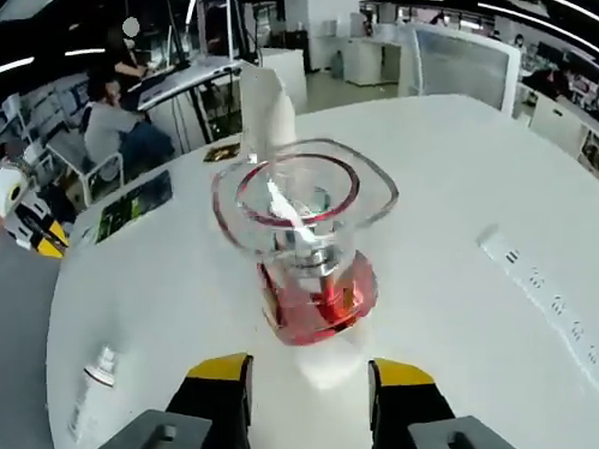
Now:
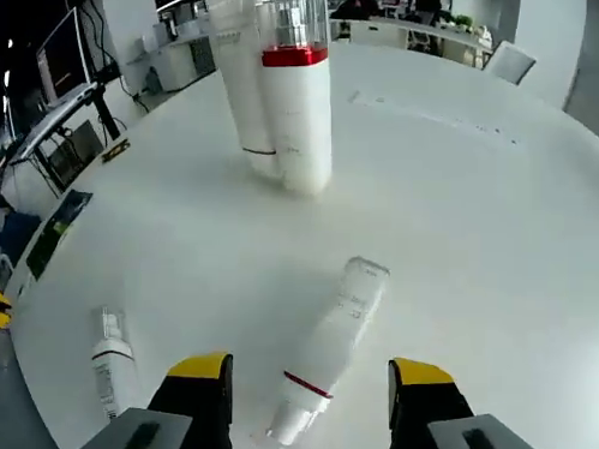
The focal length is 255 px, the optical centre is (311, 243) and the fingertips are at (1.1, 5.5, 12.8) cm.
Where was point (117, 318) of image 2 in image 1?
[114, 355]
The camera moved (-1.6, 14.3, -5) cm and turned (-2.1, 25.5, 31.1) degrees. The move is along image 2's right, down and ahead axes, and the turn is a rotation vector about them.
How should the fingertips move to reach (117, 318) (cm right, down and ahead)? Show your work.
Match in image 1: (114, 355)
Lens distortion: too large to triangulate
Depth by eye ≈ 14.4 cm
Right of the camera ≈ -14.7 cm
Down from the camera ≈ 5.7 cm
From the fingertips = (right, down, depth) - fingertips = (-14.7, 5.7, 14.4) - (1.1, 5.5, 12.8) = (-15.8, 0.2, 1.6) cm
Between the fingers? no
